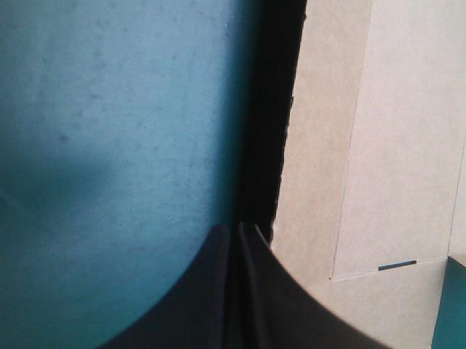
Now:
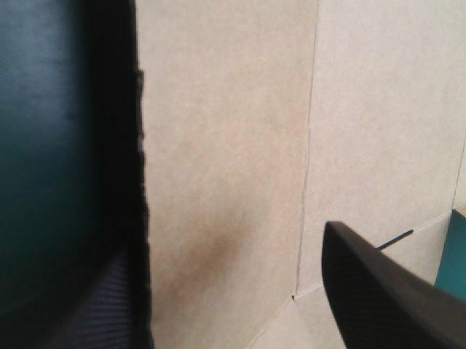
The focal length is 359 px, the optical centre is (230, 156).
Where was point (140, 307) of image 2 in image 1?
on the gripper
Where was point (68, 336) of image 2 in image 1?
on the gripper
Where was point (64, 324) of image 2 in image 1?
on the gripper
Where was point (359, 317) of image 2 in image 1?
on the gripper
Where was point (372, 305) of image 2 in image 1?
on the gripper
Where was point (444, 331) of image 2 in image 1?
on the gripper
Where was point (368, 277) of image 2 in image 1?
on the gripper
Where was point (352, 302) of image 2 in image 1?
on the gripper
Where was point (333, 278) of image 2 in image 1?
on the gripper
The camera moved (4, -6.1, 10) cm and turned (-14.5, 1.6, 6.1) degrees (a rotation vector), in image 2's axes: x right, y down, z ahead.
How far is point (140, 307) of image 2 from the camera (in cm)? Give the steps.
Match in image 1: it moves with the camera, so can't triangulate
Depth ~ 11.1 cm
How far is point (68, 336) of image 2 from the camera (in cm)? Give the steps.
Match in image 1: it moves with the camera, so can't triangulate
Depth ~ 6.7 cm
